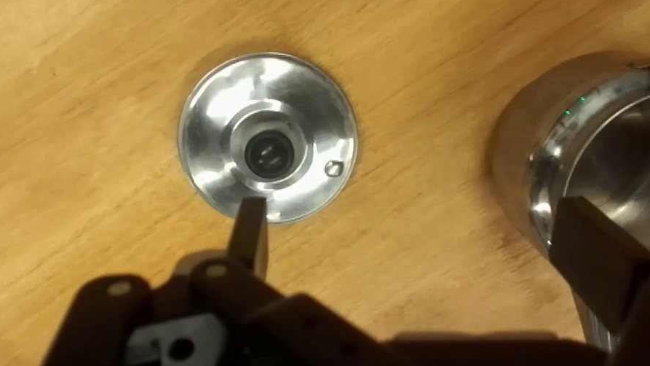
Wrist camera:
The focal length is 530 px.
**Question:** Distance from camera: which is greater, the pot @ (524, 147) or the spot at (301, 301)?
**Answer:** The pot @ (524, 147)

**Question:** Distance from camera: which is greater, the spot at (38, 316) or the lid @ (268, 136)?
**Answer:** The spot at (38, 316)

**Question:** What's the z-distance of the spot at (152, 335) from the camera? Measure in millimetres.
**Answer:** ~107 millimetres

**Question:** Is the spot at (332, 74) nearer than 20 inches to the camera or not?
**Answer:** Yes

